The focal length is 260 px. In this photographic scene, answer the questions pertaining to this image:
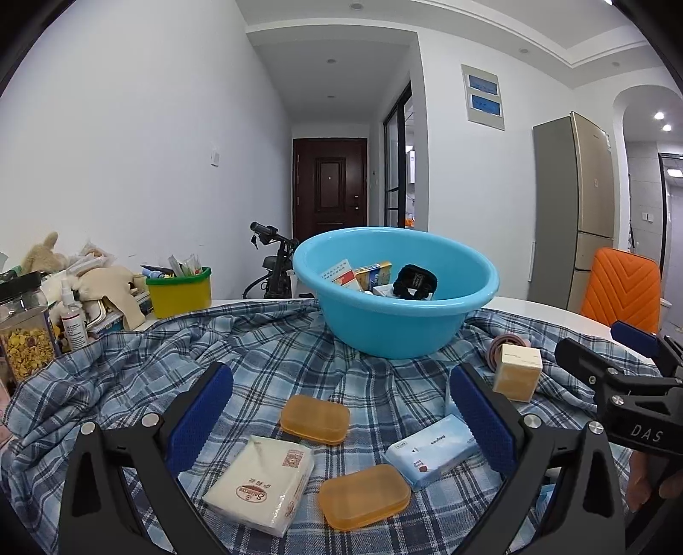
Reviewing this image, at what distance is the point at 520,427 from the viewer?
5.8cm

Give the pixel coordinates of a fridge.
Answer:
[571, 209]

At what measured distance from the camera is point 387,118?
2.678m

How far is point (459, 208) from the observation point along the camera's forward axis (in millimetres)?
1555

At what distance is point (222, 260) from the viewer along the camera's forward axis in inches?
56.59

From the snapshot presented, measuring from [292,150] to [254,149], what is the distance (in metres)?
2.191

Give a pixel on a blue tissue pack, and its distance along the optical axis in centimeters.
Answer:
(430, 454), 16.3 centimeters

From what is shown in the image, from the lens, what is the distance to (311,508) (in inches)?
5.29

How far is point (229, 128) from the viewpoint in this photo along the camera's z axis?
1.320 meters

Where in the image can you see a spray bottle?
[73,318]

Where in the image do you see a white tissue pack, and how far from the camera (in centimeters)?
(260, 483), 13.6 centimeters

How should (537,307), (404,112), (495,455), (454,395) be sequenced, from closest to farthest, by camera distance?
(495,455) → (454,395) → (537,307) → (404,112)

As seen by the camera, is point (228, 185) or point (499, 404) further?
point (228, 185)

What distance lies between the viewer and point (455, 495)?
137mm

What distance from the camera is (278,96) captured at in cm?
250.6

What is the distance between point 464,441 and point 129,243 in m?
0.934

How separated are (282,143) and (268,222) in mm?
1293

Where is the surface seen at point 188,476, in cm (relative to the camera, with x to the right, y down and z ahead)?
(-12.4, 15.3, 14.5)

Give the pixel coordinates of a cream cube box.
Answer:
(517,372)

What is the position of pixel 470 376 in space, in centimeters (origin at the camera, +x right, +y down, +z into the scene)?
(5.2, 3.5, 9.2)

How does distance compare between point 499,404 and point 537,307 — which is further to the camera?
point 537,307

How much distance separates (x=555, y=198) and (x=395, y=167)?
1.707m

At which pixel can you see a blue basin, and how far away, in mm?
[397, 324], 291 mm
